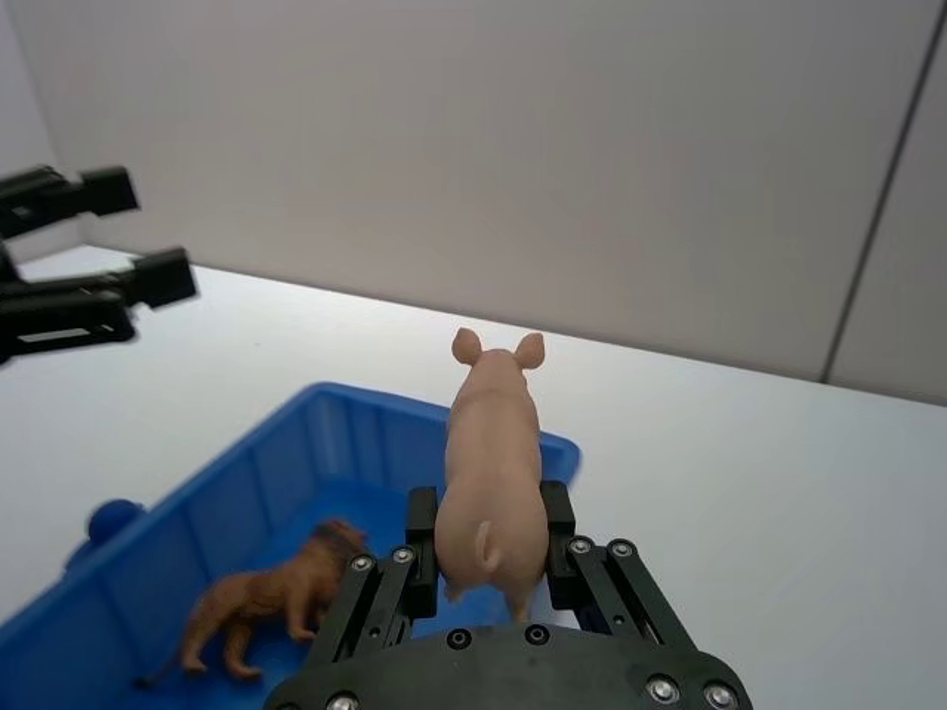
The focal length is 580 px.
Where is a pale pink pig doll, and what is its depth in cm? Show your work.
Position in the image: (491, 533)
Edge pixels: (446, 472), (539, 477)
Apparent span = sqrt((539 - 446)**2 + (477 - 472)**2) = 93 px
Actual span ~ 2.5 cm
Depth = focal length * actual span / apparent span = 580 * 2.5 / 93 = 15.6 cm
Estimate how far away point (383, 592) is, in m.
0.127
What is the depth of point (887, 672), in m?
0.279
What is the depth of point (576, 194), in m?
0.522
